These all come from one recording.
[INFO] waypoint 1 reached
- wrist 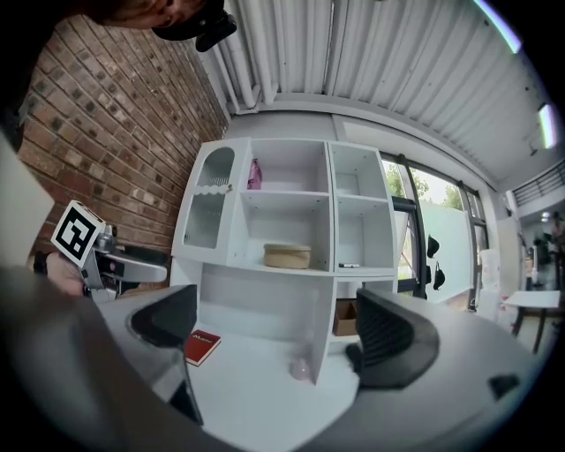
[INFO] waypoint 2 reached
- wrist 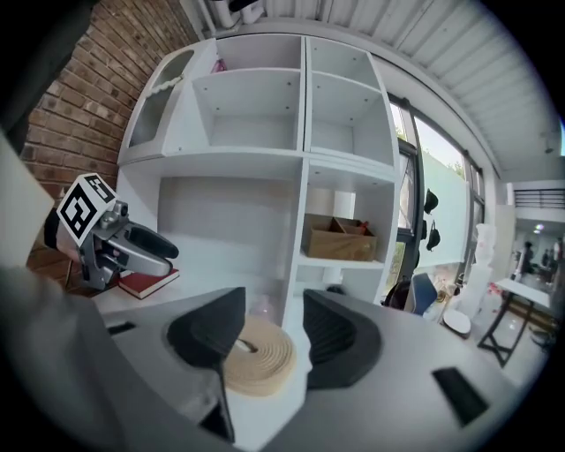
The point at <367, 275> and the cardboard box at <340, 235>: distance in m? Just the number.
0.200

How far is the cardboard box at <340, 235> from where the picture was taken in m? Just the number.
0.323

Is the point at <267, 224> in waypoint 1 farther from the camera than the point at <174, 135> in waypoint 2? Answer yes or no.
Yes.

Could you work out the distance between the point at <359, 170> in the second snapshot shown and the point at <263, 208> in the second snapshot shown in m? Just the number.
0.448

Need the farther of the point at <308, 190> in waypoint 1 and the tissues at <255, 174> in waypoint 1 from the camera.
point at <308, 190> in waypoint 1

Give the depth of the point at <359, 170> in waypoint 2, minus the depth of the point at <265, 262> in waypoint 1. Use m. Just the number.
-0.277

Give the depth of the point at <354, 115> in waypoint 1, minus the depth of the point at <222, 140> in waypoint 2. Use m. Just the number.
0.507

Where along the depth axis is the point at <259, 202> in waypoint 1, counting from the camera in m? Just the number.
0.656

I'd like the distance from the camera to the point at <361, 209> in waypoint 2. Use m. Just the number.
0.455

